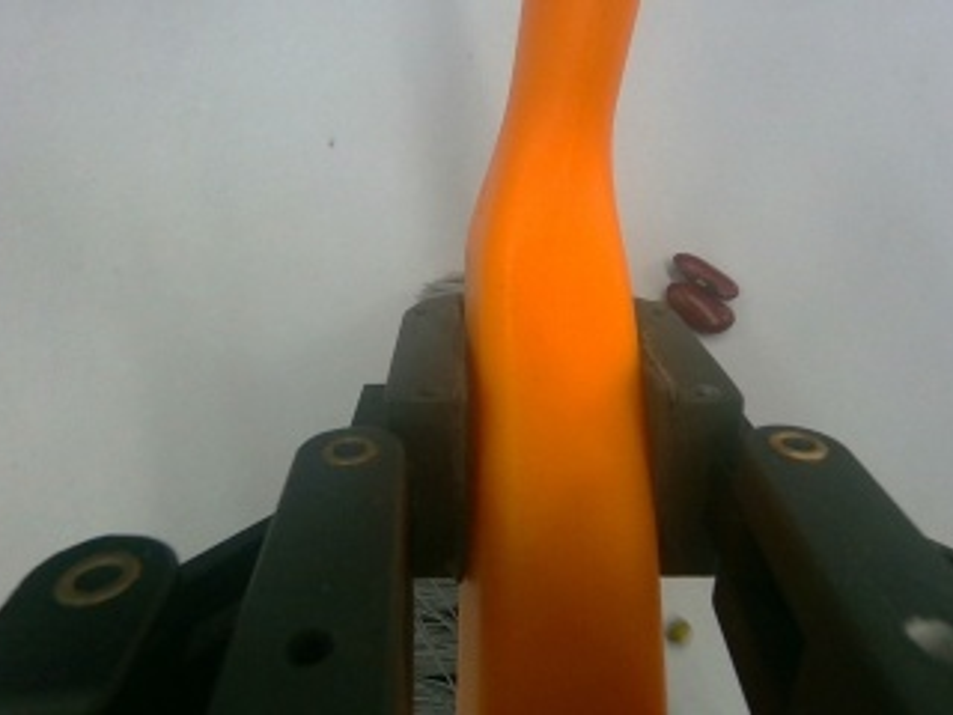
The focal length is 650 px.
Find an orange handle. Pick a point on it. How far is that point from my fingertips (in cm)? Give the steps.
Where the fingertips would meet: at (538, 395), depth: about 11.2 cm
Orange handle: at (561, 588), depth: about 7.4 cm
Forward = object depth - fingertip depth = 7.4 - 11.2 = -3.8 cm
Right of the fingertips: about 0.0 cm
Down from the fingertips: about 2.0 cm
Distance = sqrt(forward^2 + right^2 + down^2) = sqrt((-3.8)^2 + 0.0^2 + 2.0^2) = 4.3 cm
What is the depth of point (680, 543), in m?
0.080
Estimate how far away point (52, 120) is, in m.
0.176
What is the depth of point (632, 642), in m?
0.073
